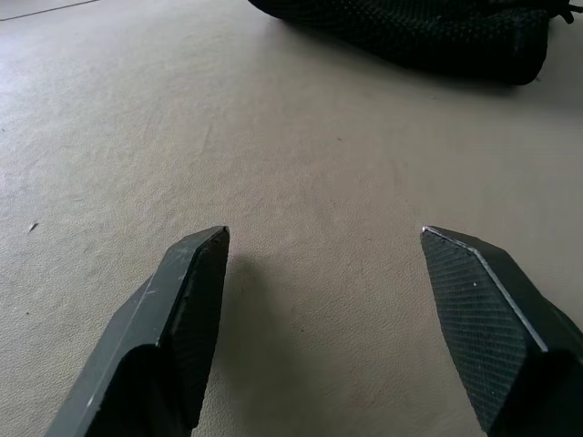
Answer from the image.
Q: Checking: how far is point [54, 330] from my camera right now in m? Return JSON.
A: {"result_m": 0.091}
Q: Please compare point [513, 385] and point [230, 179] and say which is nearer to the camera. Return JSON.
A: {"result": "point [513, 385]"}
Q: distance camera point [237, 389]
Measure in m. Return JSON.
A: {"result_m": 0.085}
